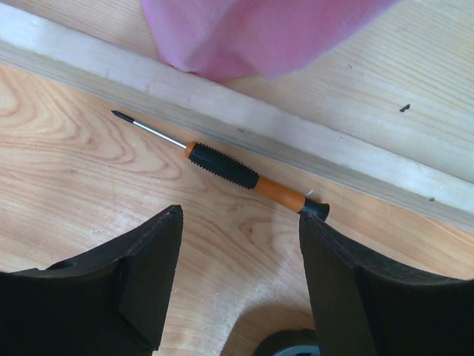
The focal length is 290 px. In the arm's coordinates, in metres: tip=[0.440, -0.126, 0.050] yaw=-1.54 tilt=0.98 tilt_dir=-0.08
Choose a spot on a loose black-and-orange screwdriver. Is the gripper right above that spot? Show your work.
Loose black-and-orange screwdriver: pixel (222, 167)
Where the gripper would land: (232, 214)
Error right in the picture ~ -0.008 m
Error up in the picture ~ 0.028 m
Picture right, in the arm's axes = (cos(yaw), sin(yaw)) = (cos(-1.54), sin(-1.54)) = (0.031, -1.000)
Picture up, in the arm's axes = (-sin(yaw), cos(yaw)) = (1.000, 0.031)
Move = error right * picture right + error up * picture up = -0.008 * (0.031, -1.000) + 0.028 * (1.000, 0.031) = (0.028, 0.009) m
Goal = tip + move = (0.440, -0.126) + (0.028, 0.009) = (0.468, -0.117) m
Distance to move = sqrt(0.028**2 + 0.009**2) = 0.029 m
Lined up (within 0.02 m)? 0.029 >= 0.02, so no
